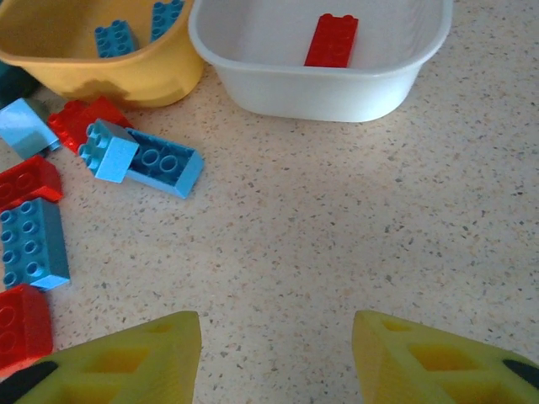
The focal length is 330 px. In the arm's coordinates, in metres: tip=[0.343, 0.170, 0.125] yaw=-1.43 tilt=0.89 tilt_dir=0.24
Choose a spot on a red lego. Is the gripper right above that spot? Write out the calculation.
Red lego: at (333, 38)
Spot straight below the gripper: (301, 342)
Error right in the picture ≈ 0.037 m
Error up in the picture ≈ 0.214 m
Picture right, in the arm's axes = (cos(yaw), sin(yaw)) = (cos(-1.43), sin(-1.43)) = (0.140, -0.990)
Picture up, in the arm's axes = (-sin(yaw), cos(yaw)) = (0.990, 0.140)
Move = error right * picture right + error up * picture up = 0.037 * (0.140, -0.990) + 0.214 * (0.990, 0.140) = (0.217, -0.007) m
New position = tip + move = (0.343, 0.170) + (0.217, -0.007) = (0.560, 0.163) m
Distance to move = sqrt(0.217^2 + (-0.007)^2) = 0.217 m
Lined up (within 0.02 m)? 0.217 >= 0.02, so no
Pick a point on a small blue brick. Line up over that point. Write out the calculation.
Small blue brick: at (109, 151)
Spot straight below the gripper: (301, 342)
Error right in the picture ≈ -0.117 m
Error up in the picture ≈ 0.116 m
Picture right, in the arm's axes = (cos(yaw), sin(yaw)) = (cos(-1.43), sin(-1.43)) = (0.140, -0.990)
Picture up, in the arm's axes = (-sin(yaw), cos(yaw)) = (0.990, 0.140)
Move = error right * picture right + error up * picture up = -0.117 * (0.140, -0.990) + 0.116 * (0.990, 0.140) = (0.098, 0.132) m
New position = tip + move = (0.343, 0.170) + (0.098, 0.132) = (0.441, 0.302) m
Distance to move = sqrt(0.098^2 + 0.132^2) = 0.164 m
Lined up before the move (within 0.02 m)? 0.164 >= 0.02, so no
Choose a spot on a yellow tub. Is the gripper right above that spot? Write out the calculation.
Yellow tub: at (47, 39)
Spot straight below the gripper: (301, 342)
Error right in the picture ≈ -0.210 m
Error up in the picture ≈ 0.249 m
Picture right, in the arm's axes = (cos(yaw), sin(yaw)) = (cos(-1.43), sin(-1.43)) = (0.140, -0.990)
Picture up, in the arm's axes = (-sin(yaw), cos(yaw)) = (0.990, 0.140)
Move = error right * picture right + error up * picture up = -0.210 * (0.140, -0.990) + 0.249 * (0.990, 0.140) = (0.217, 0.243) m
New position = tip + move = (0.343, 0.170) + (0.217, 0.243) = (0.560, 0.413) m
Distance to move = sqrt(0.217^2 + 0.243^2) = 0.326 m
Lined up (within 0.02 m)? 0.326 >= 0.02, so no
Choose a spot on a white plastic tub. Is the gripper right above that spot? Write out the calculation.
White plastic tub: at (255, 41)
Spot straight below the gripper: (301, 342)
Error right in the picture ≈ -0.027 m
Error up in the picture ≈ 0.243 m
Picture right, in the arm's axes = (cos(yaw), sin(yaw)) = (cos(-1.43), sin(-1.43)) = (0.140, -0.990)
Picture up, in the arm's axes = (-sin(yaw), cos(yaw)) = (0.990, 0.140)
Move = error right * picture right + error up * picture up = -0.027 * (0.140, -0.990) + 0.243 * (0.990, 0.140) = (0.237, 0.061) m
New position = tip + move = (0.343, 0.170) + (0.237, 0.061) = (0.580, 0.231) m
Distance to move = sqrt(0.237^2 + 0.061^2) = 0.245 m
Lined up (within 0.02 m)? 0.245 >= 0.02, so no
